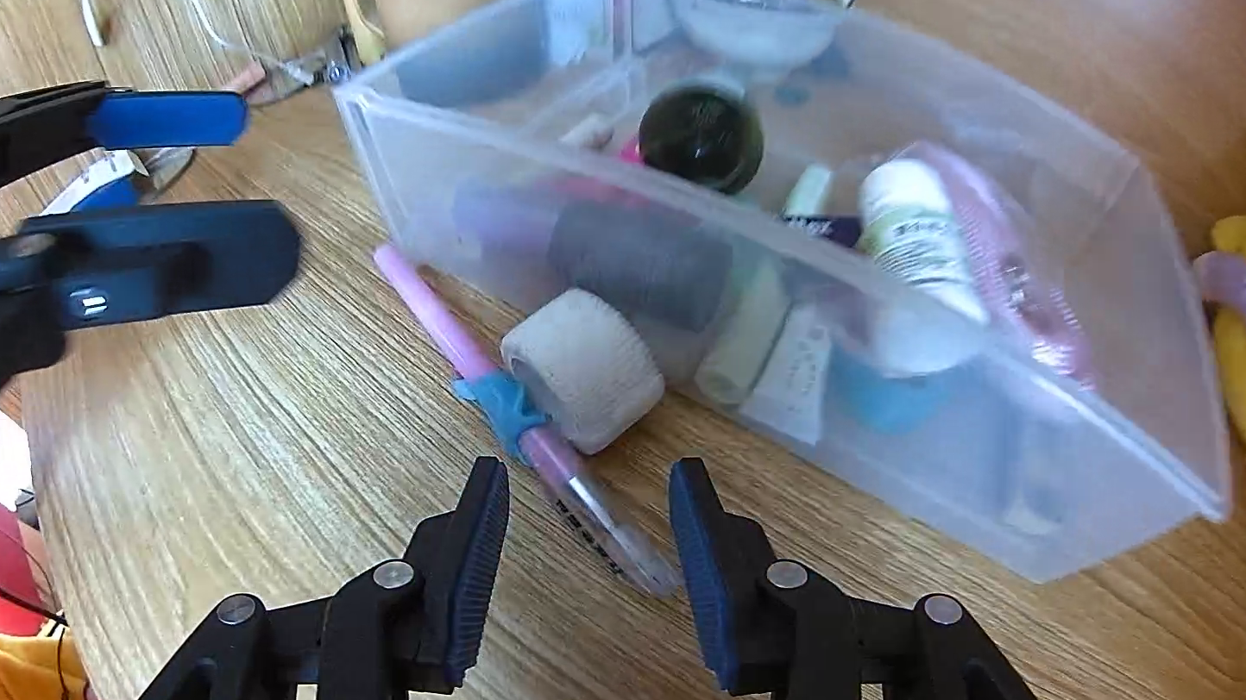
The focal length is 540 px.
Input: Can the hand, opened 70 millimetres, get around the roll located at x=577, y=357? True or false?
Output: true
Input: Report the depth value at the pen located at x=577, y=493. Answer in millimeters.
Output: I'd estimate 126 millimetres.
